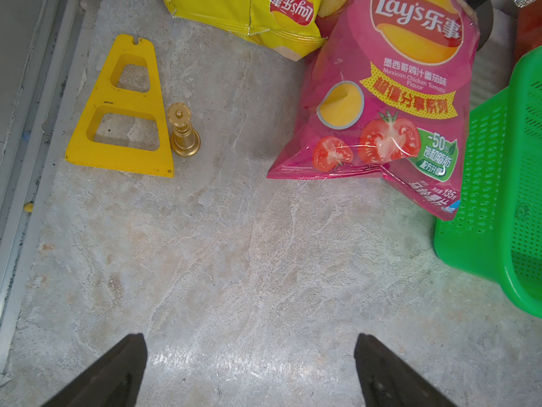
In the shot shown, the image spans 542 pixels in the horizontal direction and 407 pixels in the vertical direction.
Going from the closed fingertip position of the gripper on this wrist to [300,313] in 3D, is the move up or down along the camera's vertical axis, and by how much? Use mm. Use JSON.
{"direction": "down", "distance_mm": 66}

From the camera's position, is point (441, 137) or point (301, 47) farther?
point (301, 47)

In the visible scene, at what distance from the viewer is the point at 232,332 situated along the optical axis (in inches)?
9.43

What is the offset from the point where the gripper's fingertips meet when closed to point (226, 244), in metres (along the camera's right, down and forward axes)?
(-0.042, -0.012, 0.153)

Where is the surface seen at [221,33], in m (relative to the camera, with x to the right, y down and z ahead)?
(-0.058, -0.183, 0.265)

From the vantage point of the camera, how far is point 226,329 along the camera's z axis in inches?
9.37

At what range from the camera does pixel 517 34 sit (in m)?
0.41

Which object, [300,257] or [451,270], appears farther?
[451,270]

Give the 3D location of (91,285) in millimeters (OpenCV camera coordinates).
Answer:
(-176, 75, 205)

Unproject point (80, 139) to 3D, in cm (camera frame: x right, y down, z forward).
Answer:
(-18.2, -5.7, 20.3)

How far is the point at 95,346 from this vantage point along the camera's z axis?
201 mm

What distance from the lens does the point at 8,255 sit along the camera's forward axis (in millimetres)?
202

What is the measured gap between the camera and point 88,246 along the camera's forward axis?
0.21 meters

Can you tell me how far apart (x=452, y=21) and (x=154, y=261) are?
0.36 metres

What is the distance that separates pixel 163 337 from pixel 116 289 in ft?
0.22

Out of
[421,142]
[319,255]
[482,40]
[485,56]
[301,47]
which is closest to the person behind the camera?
[421,142]

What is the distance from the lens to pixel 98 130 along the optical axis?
221mm

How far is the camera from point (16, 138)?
0.23 meters

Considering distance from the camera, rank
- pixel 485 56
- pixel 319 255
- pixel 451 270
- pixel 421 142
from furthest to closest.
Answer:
pixel 485 56 > pixel 451 270 > pixel 319 255 > pixel 421 142

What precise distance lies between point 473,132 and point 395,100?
15.0 centimetres

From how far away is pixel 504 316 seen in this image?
1.170 feet

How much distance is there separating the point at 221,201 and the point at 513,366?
478mm

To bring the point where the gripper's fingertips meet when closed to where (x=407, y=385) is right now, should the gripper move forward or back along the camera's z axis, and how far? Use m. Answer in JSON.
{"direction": "back", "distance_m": 0.027}

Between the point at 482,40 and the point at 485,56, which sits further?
the point at 485,56

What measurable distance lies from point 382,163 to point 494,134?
137mm

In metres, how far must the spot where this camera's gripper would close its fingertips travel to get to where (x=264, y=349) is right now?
0.18

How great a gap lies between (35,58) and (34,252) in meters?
0.21
